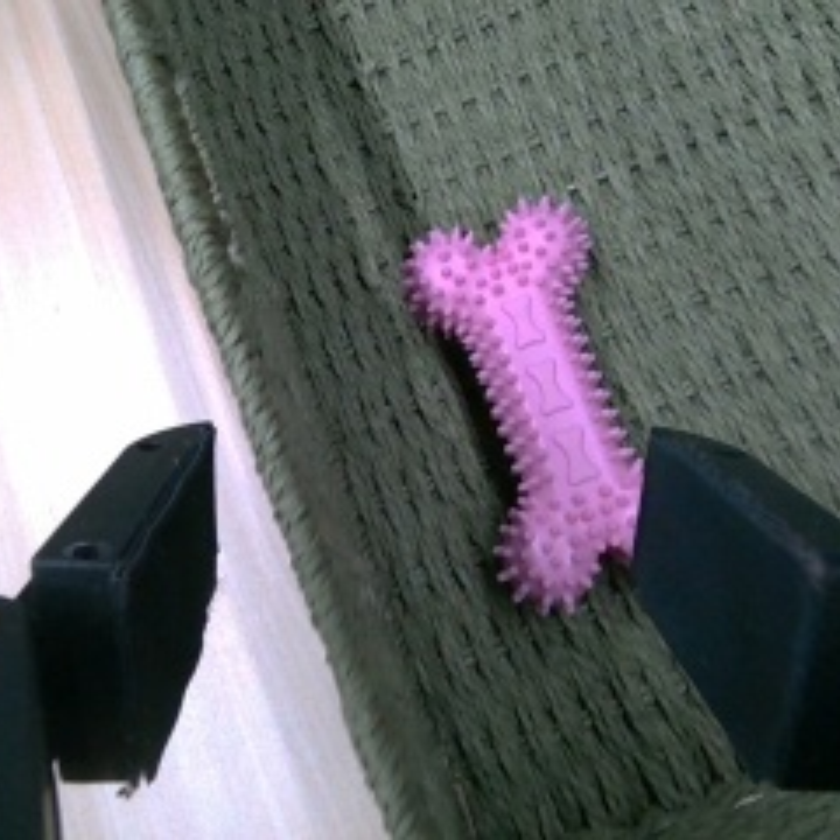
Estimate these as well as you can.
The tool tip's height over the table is 13.5 cm.
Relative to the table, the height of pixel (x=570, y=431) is 3.4 cm.
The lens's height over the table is 24.6 cm.
